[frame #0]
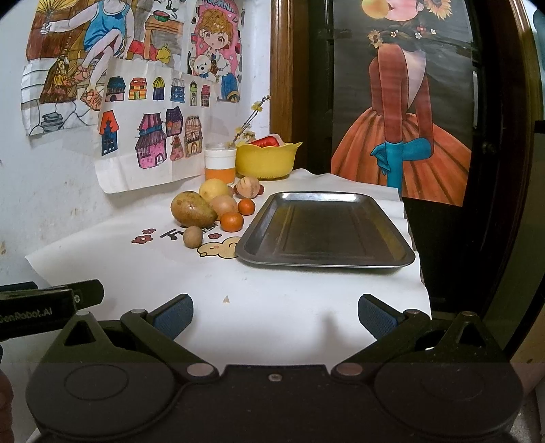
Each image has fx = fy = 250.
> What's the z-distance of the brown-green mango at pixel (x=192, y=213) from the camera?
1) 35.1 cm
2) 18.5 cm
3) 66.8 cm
1
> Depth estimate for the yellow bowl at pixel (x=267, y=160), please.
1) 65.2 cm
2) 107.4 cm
1
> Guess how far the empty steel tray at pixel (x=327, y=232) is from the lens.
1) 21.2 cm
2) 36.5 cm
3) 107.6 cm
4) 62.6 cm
2
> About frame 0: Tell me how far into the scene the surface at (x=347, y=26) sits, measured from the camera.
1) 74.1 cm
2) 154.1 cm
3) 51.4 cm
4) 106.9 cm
1
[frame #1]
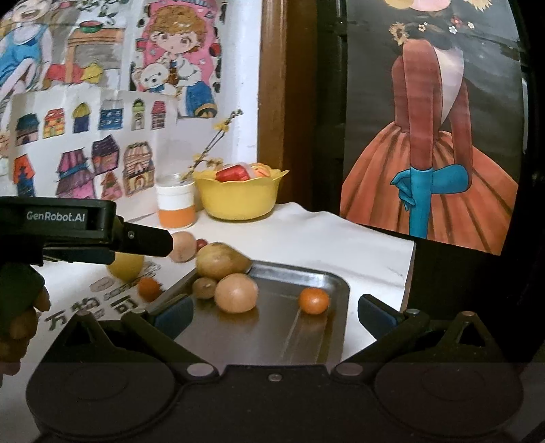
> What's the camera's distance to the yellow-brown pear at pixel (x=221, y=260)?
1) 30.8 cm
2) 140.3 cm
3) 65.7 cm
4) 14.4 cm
1
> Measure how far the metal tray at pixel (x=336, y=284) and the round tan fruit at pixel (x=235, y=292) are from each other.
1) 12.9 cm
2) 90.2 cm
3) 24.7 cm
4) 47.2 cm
1
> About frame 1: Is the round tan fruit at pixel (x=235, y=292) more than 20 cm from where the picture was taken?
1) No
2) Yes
2
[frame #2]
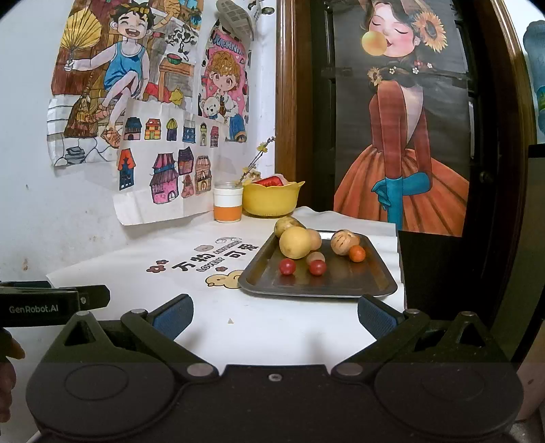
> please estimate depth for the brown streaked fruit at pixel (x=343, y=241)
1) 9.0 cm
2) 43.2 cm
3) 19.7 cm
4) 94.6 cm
2
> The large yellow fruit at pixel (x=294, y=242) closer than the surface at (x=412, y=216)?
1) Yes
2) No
1
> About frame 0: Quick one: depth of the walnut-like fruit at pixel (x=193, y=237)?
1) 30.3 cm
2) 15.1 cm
1
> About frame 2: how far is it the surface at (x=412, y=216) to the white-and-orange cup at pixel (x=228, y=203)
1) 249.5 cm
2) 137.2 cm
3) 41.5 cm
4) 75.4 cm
4
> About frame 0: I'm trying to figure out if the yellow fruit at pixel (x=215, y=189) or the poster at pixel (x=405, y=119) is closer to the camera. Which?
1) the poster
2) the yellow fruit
2
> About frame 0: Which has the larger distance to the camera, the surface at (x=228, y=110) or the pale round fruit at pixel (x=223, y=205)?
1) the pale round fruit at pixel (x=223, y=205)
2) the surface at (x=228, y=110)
2
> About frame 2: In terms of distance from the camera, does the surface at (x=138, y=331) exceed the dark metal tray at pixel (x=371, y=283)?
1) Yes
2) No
2
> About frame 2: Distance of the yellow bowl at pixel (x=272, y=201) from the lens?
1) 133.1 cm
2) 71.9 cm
2
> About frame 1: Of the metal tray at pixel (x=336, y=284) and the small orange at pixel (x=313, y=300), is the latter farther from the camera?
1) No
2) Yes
1
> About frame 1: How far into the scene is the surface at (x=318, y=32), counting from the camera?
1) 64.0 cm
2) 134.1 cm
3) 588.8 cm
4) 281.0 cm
1
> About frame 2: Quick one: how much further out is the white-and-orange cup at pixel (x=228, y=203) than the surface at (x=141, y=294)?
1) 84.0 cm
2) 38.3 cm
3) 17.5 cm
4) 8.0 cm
2
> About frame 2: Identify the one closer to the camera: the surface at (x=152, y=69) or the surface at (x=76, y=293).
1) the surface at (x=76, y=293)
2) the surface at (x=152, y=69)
1
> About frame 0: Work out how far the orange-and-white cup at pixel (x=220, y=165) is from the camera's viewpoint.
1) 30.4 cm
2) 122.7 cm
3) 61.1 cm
3
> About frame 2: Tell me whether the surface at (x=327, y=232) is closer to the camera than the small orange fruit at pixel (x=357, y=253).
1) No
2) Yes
1
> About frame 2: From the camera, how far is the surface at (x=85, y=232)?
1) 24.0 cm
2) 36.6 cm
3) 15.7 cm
2
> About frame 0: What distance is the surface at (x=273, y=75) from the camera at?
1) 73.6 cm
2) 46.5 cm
1
